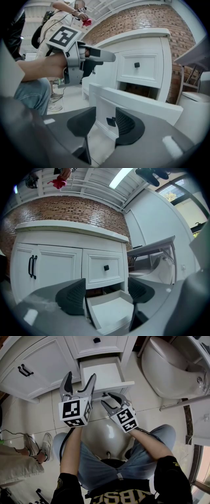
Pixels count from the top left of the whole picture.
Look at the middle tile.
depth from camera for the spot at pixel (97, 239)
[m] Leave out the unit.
0.315
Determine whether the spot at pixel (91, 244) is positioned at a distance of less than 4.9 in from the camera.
No
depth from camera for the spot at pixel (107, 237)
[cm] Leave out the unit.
33.7
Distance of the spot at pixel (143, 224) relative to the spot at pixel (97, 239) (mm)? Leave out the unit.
1278
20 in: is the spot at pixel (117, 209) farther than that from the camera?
Yes
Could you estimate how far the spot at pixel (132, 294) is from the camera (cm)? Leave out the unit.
6.3
